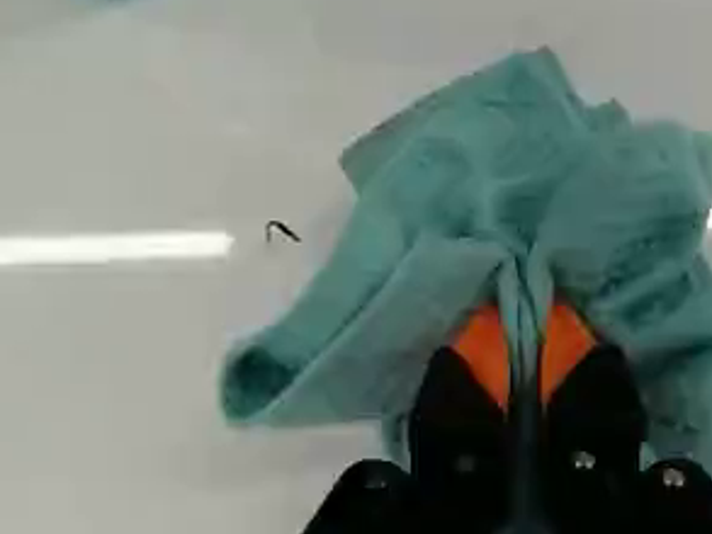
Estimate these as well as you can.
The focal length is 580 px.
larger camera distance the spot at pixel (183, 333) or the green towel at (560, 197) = The spot at pixel (183, 333)
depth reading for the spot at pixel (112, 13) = 31.2 cm
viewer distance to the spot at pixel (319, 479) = 21.7 cm
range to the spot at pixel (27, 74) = 31.1 cm
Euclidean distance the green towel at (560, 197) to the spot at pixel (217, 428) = 15.5 cm
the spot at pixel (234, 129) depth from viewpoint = 27.4 cm
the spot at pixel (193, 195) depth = 26.8 cm
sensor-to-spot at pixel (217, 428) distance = 23.3 cm
